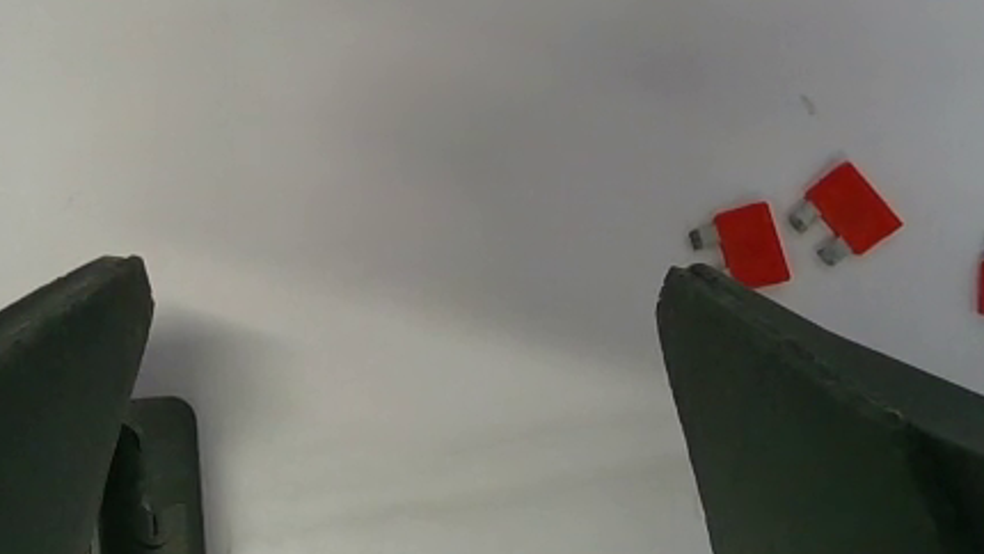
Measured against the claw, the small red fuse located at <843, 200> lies right.
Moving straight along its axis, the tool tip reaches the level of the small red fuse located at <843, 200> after 4.5 cm.
